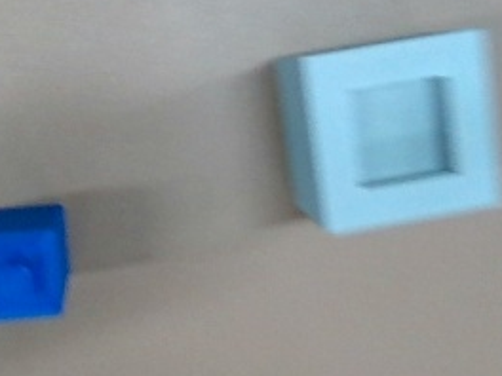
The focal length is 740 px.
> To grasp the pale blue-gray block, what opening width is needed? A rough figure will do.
4 in
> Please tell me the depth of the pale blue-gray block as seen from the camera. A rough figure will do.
15 in
